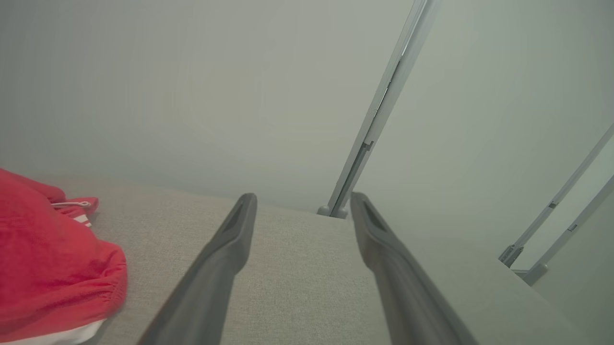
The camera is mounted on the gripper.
Prompt: What distance separates point (84, 113) from the camera? Use inches.
Response: The camera is 21.6in from point (84, 113).

Prompt: Which one is closer to the lens, point (496, 301) or point (143, 23), in this image?
Response: Point (496, 301) is nearer the lens.

Prompt: From this vantage point, how far off is point (381, 184)? Use inches.
Response: It's about 32.8in away.

Prompt: Say the depth of point (73, 30). Use inches.
Response: Depth: 18.5in.

Prompt: Can you estimate how far point (142, 251) is from point (496, 301)? Use inches.
Response: Straight line: 22.9in.

Prompt: Please report the distance between the lens and point (142, 251). Use inches.
Response: I'd estimate 11.1in.

Prompt: Compute the norm of the vector from point (73, 30) to point (334, 276). Use inches.
Response: That's roughly 28.3in.

